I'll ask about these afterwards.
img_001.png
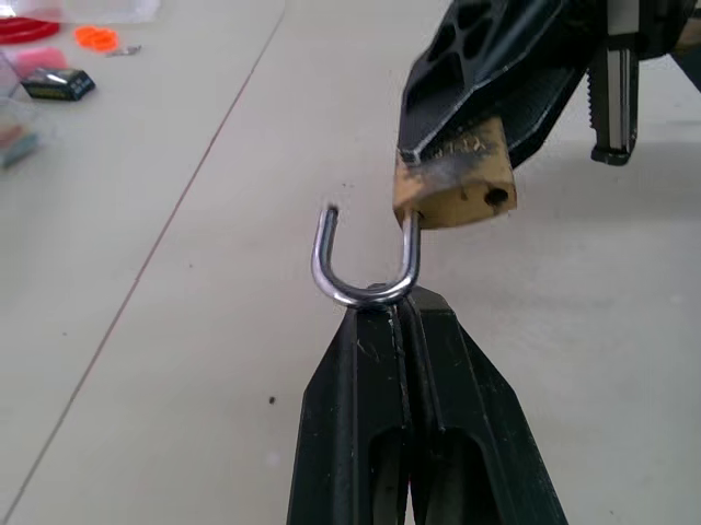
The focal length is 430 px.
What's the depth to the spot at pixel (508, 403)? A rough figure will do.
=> 0.06 m
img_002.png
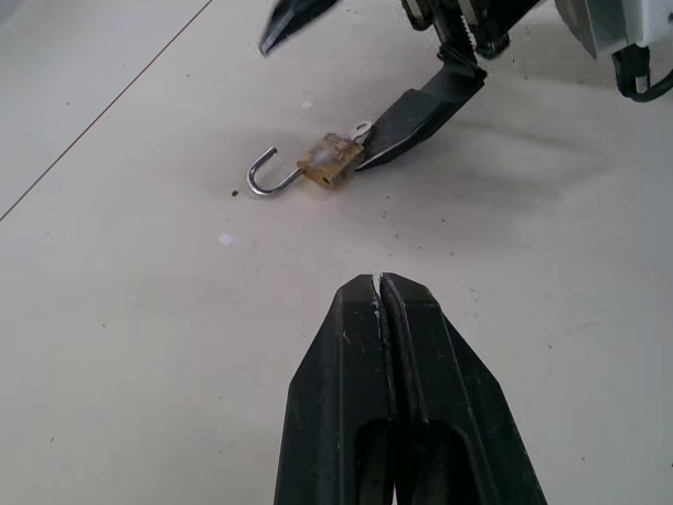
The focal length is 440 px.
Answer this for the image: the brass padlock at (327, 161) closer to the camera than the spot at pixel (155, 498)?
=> nope
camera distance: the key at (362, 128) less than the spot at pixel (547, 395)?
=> nope
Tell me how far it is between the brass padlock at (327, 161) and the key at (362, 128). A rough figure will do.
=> 0.03 m
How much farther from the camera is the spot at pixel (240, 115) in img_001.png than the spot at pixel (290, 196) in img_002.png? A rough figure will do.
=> 0.15 m
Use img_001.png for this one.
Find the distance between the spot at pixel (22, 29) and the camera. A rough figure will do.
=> 0.44 m
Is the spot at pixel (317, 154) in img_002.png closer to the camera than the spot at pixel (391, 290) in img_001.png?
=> nope
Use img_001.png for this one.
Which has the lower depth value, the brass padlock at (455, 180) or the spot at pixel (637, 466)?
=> the brass padlock at (455, 180)
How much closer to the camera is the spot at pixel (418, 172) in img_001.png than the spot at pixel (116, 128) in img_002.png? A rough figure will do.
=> 0.12 m
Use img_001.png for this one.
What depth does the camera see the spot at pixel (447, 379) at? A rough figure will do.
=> 0.06 m
